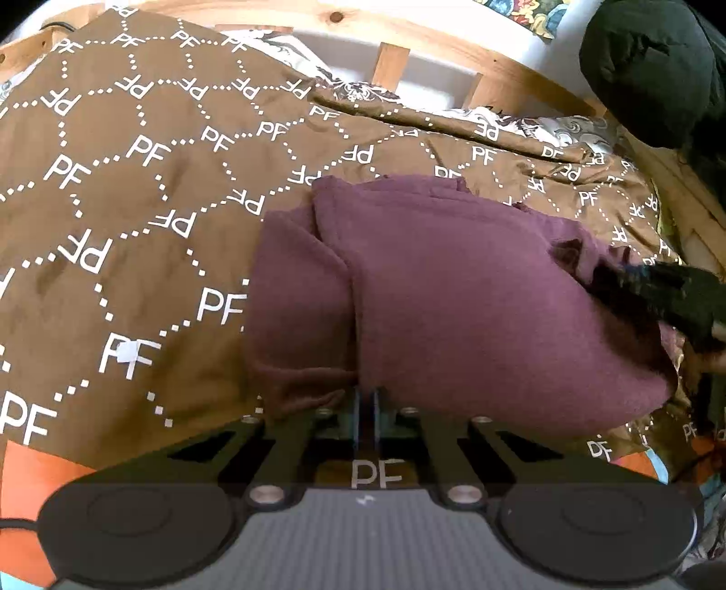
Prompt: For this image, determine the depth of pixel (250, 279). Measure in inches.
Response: 8.3 in.

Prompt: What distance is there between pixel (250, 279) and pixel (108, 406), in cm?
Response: 12.1 cm.

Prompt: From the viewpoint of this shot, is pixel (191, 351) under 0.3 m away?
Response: Yes.

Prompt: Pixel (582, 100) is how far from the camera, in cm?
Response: 51.6 cm.

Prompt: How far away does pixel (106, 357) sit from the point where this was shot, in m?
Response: 0.141 m.

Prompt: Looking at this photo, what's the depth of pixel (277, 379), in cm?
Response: 17.6 cm.

